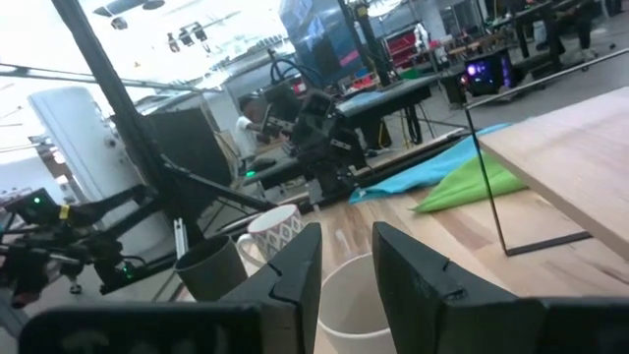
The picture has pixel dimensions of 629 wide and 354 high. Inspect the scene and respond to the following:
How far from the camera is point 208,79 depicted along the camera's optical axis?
4.917 meters

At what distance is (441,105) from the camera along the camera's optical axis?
19.290ft

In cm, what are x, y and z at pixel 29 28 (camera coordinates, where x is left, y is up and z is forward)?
(319.8, 169.4, 354.9)

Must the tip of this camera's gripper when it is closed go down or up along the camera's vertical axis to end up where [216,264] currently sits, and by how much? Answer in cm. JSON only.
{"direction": "down", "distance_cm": 8.5}

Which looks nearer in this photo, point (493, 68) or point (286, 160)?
point (286, 160)

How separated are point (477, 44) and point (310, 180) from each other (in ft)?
16.594

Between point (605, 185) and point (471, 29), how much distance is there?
18.318 feet

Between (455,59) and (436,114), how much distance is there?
91.8 centimetres

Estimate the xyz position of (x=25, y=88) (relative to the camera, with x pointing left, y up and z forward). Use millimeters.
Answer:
(3228, 1005, 3514)

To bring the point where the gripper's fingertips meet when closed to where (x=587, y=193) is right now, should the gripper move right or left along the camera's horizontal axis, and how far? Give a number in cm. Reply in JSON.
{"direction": "right", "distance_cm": 14.1}

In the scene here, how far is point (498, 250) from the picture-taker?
15.13 inches

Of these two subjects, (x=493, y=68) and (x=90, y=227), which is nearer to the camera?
(x=90, y=227)

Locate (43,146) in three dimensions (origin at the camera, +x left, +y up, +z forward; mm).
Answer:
(3128, 385, 3635)

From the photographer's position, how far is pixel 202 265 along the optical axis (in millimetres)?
380

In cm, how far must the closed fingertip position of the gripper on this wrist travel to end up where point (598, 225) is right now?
13.5

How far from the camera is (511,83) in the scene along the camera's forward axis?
4.399 m

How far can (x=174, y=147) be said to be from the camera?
15.325ft

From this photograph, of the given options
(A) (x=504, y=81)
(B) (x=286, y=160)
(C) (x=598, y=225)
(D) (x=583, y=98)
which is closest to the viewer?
(C) (x=598, y=225)

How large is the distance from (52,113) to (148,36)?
5.339ft

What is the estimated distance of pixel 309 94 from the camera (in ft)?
2.029

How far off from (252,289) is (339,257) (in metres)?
0.474

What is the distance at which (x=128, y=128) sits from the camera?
0.722 meters

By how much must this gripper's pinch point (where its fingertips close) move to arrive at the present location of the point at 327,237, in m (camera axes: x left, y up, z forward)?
(-0.012, -0.092, 0.500)

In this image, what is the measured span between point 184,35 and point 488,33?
176.56 inches

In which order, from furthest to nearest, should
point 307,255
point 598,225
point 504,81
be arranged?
point 504,81
point 598,225
point 307,255

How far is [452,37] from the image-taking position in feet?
16.192

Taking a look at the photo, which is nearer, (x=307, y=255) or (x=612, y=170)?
(x=307, y=255)
